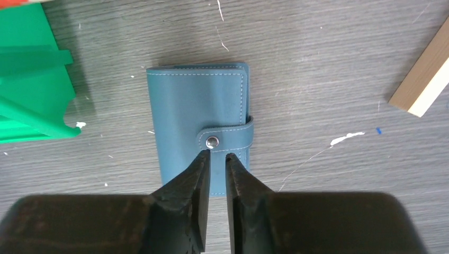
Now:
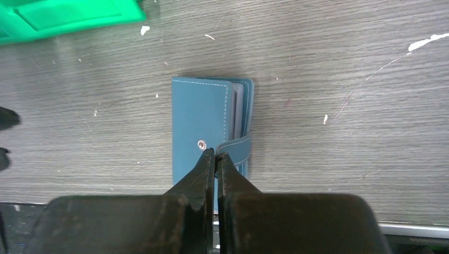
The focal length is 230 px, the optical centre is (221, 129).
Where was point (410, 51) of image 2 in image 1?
[331, 145]
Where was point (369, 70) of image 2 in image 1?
[301, 159]
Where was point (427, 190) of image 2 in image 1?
hidden
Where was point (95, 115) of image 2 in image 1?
hidden
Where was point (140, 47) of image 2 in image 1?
[77, 142]
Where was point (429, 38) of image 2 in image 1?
[345, 135]
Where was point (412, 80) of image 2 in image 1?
[334, 166]
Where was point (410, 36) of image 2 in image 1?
[332, 134]
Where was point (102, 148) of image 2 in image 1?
hidden
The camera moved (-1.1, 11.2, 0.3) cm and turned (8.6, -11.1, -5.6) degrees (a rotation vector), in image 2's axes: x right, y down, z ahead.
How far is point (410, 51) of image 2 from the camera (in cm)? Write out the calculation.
In image 1: (331, 145)
Lens distortion: small
With the camera's turn undone = (331, 145) rotated by (-8.6, 11.1, 5.6) degrees = (392, 200)
Disparity in y = 200 - 51 = 149 px
Pixels from centre = 200 - 129 = 71 px
Depth = (focal length * move down - pixels from centre * move ahead) / disparity = (230 * 11.2 - 71 * 0.3) / 149 = (2576 - 21.3) / 149 = 2554.7 / 149 = 17.1 cm
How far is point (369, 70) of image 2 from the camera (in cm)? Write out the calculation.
In image 1: (301, 159)
Lens distortion: small
With the camera's turn undone = (301, 159) rotated by (-8.6, 11.1, 5.6) degrees = (354, 211)
Disparity in y = 211 - 70 = 141 px
Pixels from centre = 211 - 129 = 82 px
Depth = (focal length * move down - pixels from centre * move ahead) / disparity = (230 * 11.2 - 82 * 0.3) / 141 = (2576 - 24.6) / 141 = 2551.4 / 141 = 18.1 cm
